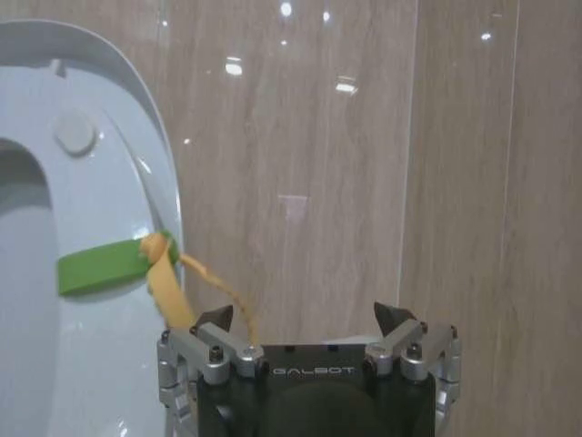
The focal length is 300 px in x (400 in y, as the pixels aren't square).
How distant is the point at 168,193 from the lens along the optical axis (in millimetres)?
247

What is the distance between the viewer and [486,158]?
361mm

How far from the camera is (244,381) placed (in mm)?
126

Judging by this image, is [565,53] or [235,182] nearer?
[565,53]

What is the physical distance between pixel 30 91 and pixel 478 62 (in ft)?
1.653

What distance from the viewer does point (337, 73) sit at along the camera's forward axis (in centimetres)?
57.1

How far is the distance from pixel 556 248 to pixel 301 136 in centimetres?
40.1

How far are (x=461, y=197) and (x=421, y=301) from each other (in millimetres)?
151

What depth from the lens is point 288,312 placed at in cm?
56.4

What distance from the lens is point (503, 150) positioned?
33.3 cm

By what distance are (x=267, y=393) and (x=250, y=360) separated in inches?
0.55

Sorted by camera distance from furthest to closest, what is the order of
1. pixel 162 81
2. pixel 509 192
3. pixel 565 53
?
pixel 162 81
pixel 509 192
pixel 565 53

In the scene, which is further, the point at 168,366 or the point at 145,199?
the point at 145,199

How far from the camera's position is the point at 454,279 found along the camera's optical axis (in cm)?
40.4

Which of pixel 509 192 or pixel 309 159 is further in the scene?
pixel 309 159

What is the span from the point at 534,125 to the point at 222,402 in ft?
1.153

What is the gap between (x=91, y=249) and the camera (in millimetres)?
220

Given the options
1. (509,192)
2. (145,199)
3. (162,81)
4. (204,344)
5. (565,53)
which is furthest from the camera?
(162,81)

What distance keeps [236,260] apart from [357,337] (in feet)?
0.826

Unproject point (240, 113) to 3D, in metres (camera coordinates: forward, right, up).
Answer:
(0.557, -0.097, 0.155)

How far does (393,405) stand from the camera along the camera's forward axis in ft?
0.389

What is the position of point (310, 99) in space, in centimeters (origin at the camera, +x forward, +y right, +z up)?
(56.6, 3.6, 17.7)

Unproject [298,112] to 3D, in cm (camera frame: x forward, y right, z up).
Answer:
(56.5, 1.3, 15.8)
